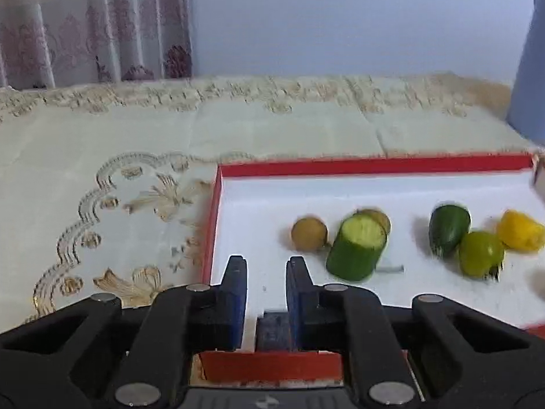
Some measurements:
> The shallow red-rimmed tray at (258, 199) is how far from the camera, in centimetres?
36.2 centimetres.
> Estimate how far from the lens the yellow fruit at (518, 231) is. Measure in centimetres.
29.5 centimetres.
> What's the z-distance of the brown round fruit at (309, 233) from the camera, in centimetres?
29.8 centimetres.
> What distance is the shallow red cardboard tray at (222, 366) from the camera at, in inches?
8.2 inches.
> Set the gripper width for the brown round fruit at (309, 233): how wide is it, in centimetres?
2.6 centimetres.
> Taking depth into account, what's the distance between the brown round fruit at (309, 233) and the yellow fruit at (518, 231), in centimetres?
16.7 centimetres.
